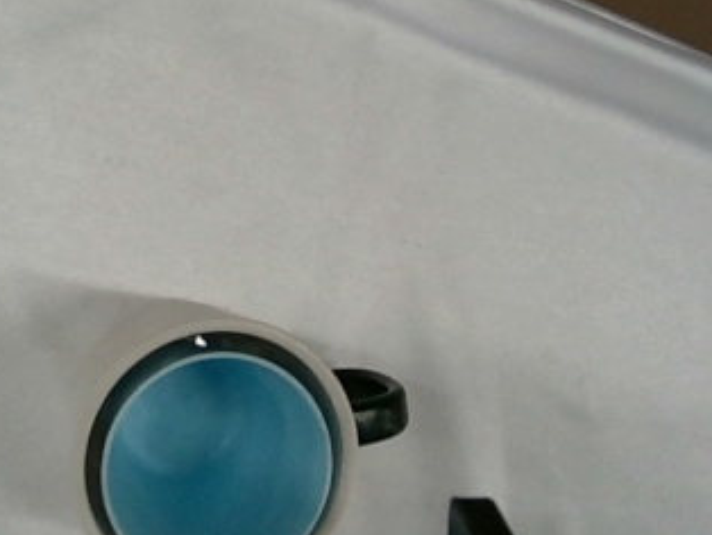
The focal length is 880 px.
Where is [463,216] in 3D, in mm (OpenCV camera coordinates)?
(47, -23, 402)

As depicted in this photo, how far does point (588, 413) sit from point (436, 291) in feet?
0.318

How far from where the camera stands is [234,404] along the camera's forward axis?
1.137 feet

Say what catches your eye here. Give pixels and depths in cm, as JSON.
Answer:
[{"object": "small light blue tapered cup", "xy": [216, 472], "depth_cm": 34.9}]

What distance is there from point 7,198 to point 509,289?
223 millimetres

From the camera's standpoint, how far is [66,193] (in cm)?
34.1

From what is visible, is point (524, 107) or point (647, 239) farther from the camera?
point (647, 239)

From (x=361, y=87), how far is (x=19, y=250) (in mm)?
160

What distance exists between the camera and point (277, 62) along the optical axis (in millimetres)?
368

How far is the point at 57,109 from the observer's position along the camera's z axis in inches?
13.30

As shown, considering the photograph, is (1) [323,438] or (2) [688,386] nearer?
(1) [323,438]

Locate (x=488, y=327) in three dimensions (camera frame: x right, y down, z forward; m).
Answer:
(0.059, 0.026, 0.410)

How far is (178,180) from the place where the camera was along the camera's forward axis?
0.357 meters

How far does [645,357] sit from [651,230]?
6.0 cm

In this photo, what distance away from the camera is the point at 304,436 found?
31.2 cm

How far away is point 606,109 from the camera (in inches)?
16.57

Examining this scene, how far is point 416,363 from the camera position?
1.310ft

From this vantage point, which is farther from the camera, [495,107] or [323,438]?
[495,107]
